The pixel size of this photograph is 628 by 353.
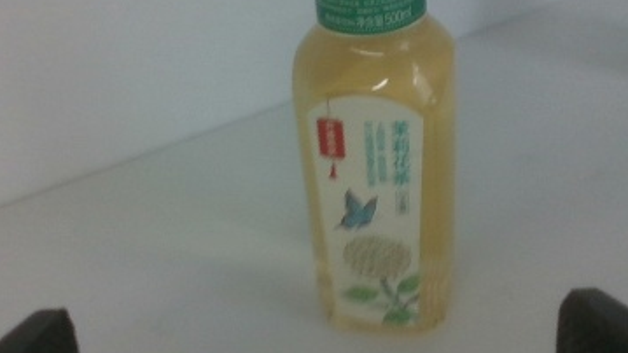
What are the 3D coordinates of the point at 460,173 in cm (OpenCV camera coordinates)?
(8.4, -0.2, 45.4)

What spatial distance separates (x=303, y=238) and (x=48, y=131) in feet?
0.555

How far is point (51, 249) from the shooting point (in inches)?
17.13

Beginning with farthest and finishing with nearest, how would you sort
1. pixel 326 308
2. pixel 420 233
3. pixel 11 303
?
pixel 11 303, pixel 326 308, pixel 420 233

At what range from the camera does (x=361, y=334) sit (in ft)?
1.196

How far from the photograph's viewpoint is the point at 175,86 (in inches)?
19.24

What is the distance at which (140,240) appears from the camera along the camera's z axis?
0.434 meters

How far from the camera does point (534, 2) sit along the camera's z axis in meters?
0.584

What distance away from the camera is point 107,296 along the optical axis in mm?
400

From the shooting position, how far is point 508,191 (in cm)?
43.7

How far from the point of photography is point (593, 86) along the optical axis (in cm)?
51.4

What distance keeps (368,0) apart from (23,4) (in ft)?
0.767

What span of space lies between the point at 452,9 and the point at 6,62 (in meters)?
0.297

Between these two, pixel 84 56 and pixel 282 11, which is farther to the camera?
pixel 282 11

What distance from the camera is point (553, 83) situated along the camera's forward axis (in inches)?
20.49

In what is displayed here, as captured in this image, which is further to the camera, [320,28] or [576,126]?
[576,126]

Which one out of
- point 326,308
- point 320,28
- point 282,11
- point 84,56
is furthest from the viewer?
point 282,11

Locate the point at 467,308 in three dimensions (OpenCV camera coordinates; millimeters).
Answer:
(71, 61, 371)

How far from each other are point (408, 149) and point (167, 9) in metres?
0.221

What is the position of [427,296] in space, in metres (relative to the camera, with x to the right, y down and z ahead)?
(0.049, 0.052, 0.349)

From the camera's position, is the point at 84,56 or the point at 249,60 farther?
the point at 249,60

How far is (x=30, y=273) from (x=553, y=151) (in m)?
0.299

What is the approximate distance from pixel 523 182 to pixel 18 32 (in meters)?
0.289
